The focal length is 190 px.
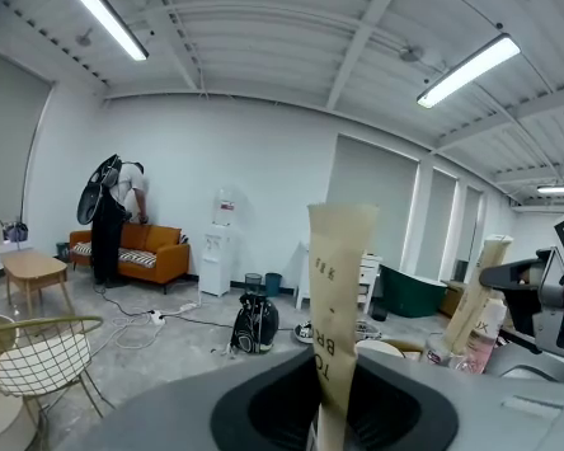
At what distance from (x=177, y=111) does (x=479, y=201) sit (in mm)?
5931

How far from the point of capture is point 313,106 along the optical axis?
2554mm

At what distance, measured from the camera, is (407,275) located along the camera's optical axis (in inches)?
85.16

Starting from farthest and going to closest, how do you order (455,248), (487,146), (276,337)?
1. (455,248)
2. (487,146)
3. (276,337)

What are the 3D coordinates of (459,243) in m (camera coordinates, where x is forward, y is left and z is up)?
(2.859, -3.556, -0.243)

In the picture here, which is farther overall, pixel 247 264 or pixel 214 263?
pixel 247 264

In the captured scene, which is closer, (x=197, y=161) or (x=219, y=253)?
(x=219, y=253)

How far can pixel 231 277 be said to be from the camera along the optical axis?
8.932ft

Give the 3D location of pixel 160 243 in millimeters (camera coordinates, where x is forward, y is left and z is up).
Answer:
(2523, 1660, -196)

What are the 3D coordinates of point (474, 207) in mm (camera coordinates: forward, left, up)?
(2853, -4010, 561)

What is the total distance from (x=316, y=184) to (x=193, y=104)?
2245 millimetres

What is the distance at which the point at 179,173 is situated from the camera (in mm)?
2733

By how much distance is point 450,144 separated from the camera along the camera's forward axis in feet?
7.248

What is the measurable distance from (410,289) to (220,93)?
3852 mm

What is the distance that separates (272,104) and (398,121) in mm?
1913

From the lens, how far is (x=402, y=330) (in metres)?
1.767

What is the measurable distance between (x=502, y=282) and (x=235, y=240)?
108.25 inches

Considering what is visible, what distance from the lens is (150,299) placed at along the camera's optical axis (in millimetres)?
1931

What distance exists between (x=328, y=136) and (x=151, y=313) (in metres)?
3.077

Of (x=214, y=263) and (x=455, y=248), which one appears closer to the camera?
(x=214, y=263)

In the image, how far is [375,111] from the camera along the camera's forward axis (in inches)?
97.70

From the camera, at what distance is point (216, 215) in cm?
245.8

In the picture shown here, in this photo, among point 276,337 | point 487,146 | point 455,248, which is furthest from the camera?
point 455,248
